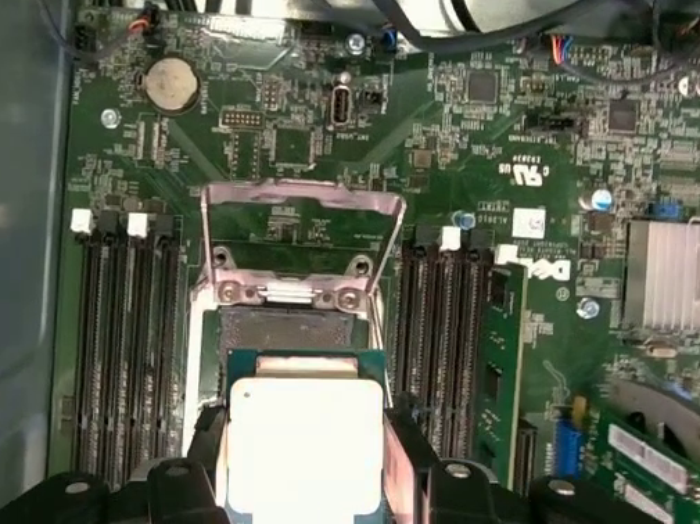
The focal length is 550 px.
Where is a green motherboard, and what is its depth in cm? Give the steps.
Pixel: (520, 167)
Edge pixels: (63, 247), (627, 255)
Apparent size = sqrt((627 - 63)^2 + (255 - 247)^2) = 564 px
Real size: about 22.5 cm
Distance from the camera = focal length * real size / apparent size = 550 * 22.5 / 564 = 21.9 cm
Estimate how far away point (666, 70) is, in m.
0.21
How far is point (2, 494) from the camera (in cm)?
18.9
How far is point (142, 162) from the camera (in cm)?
21.7
